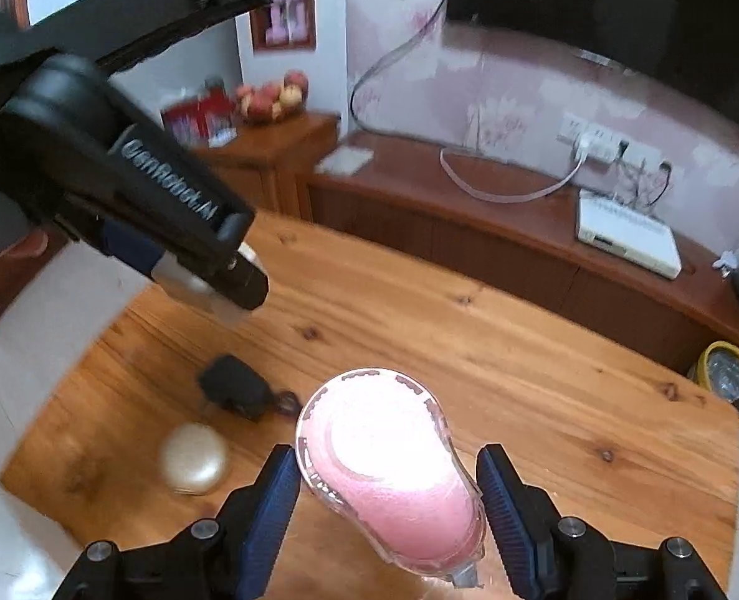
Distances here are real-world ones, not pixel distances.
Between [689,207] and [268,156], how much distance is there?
128.7 cm

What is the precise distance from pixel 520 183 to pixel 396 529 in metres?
1.157

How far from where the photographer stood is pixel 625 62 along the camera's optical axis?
0.705m

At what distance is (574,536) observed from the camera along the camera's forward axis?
0.204ft

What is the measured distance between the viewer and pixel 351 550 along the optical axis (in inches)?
7.99

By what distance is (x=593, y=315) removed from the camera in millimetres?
948

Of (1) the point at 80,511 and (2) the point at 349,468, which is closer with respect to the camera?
(2) the point at 349,468

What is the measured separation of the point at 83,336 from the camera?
3.811 feet

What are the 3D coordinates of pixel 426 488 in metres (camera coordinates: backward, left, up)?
(-0.095, -0.015, -0.051)

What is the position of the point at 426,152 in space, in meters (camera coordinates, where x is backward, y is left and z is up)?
(-1.201, -0.181, 0.492)

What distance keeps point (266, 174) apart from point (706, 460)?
1107 millimetres

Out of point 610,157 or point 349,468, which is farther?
point 610,157

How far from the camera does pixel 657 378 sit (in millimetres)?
283

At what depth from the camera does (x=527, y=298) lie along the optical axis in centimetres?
104.0

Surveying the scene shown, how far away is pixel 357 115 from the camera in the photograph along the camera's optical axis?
131.7 cm

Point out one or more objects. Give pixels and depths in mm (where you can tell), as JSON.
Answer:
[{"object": "grey case", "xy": [185, 284], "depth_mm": 143}, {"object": "clear plastic case", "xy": [390, 468]}, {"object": "yellow-rimmed bin", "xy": [730, 381]}, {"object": "pearly oval case", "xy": [194, 459], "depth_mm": 229}, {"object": "low wooden TV cabinet", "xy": [509, 225], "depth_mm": 917}, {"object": "table", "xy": [509, 362], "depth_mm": 300}]

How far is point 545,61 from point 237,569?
123.2 cm

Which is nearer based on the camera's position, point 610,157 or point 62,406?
point 62,406
